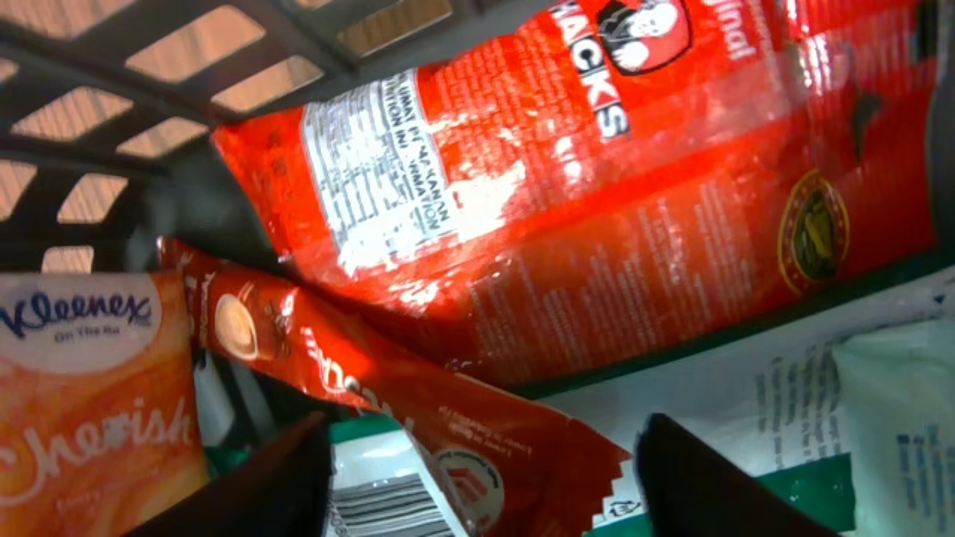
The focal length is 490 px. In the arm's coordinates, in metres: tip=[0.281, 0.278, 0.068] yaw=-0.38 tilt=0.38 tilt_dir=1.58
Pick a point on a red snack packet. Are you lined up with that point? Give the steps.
Red snack packet: pixel (548, 463)
Spot straight below the gripper: (475, 440)
Error right in the image: about 0.014 m
Error up in the image: about 0.006 m (as if seen from straight overhead; perspective puts the point's pixel below the landing spot)
Image right, in the arm's axes = (cos(yaw), sin(yaw)) = (cos(-0.38), sin(-0.38)) = (0.929, -0.371)
Image up, in the arm's axes = (-sin(yaw), cos(yaw)) = (0.371, 0.929)
Move = error right * image right + error up * image up = 0.014 * (0.929, -0.371) + 0.006 * (0.371, 0.929) = (0.015, 0.000) m
New position = tip + move = (0.281, 0.278) + (0.015, 0.000) = (0.296, 0.278) m
Length of the move = sqrt(0.015^2 + 0.000^2) = 0.015 m
Lined up (within 0.02 m)? 0.015 < 0.02, so yes
